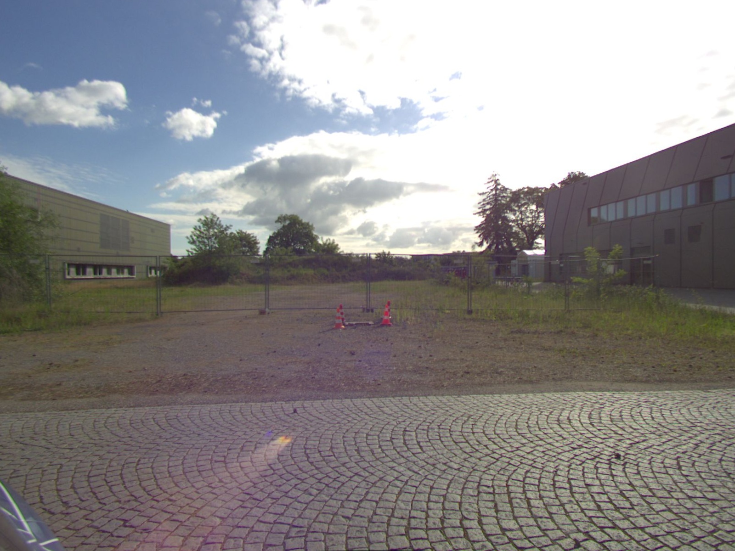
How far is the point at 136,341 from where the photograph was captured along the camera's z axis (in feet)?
33.4

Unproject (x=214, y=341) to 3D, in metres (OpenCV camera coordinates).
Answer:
(-3.30, 1.39, 9.95)

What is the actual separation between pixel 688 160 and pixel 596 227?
37.0 feet

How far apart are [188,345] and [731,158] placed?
32.8 meters

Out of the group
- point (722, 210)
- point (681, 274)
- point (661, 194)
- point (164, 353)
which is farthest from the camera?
point (661, 194)

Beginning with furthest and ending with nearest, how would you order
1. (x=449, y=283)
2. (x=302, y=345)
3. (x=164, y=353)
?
(x=449, y=283)
(x=302, y=345)
(x=164, y=353)

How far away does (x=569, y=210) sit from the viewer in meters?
46.8

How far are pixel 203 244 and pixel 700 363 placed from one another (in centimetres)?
5078

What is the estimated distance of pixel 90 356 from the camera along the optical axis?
27.5 feet

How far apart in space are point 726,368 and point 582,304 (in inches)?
440

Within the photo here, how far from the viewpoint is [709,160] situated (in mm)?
29257

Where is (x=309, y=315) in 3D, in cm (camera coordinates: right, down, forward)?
(-190, 128, 1505)

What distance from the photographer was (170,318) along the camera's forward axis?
14953 mm

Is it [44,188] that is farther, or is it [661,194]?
[44,188]

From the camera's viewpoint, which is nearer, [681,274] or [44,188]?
[681,274]

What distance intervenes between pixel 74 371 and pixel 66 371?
0.33ft

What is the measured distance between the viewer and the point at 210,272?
172 ft

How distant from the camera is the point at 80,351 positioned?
29.4 ft

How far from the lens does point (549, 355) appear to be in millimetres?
8155

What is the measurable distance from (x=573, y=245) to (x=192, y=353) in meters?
44.7

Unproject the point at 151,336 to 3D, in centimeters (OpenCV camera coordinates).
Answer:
(-506, 140, 1083)

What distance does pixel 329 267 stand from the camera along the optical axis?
70.3 meters

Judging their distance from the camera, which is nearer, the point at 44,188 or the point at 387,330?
the point at 387,330
